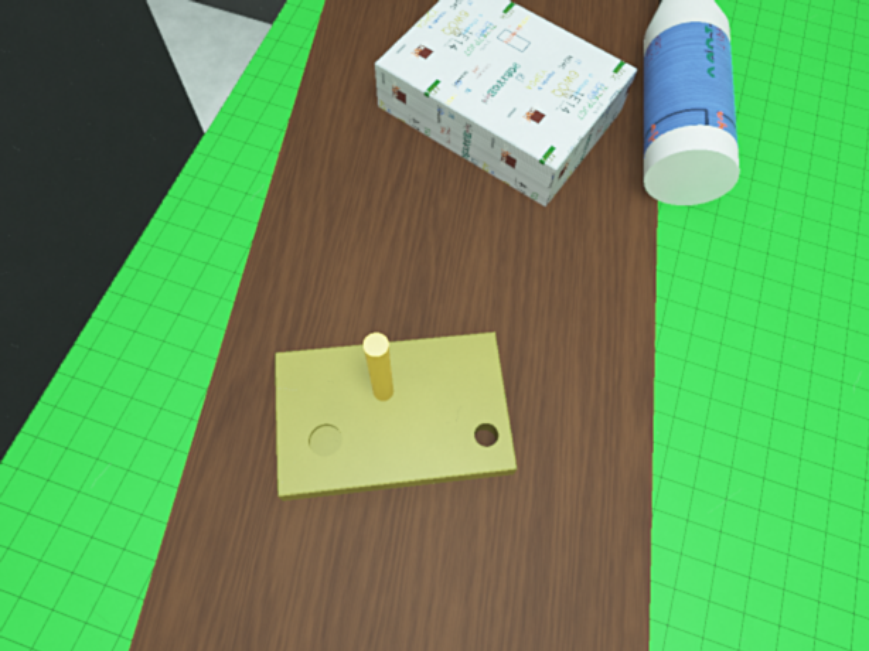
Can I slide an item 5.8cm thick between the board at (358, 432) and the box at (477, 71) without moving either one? Yes
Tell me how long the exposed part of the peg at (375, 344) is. 5.6cm
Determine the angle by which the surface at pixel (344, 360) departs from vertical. 90°
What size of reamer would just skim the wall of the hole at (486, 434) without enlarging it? 1.1cm
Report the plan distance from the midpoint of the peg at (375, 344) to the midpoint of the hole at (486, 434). 5.2cm
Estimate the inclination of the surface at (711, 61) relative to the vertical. 80°
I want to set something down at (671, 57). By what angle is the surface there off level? 41°
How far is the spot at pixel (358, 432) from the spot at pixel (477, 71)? 20.5cm
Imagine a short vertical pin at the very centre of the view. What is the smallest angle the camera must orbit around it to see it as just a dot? 24°
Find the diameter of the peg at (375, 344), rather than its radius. 1.0cm
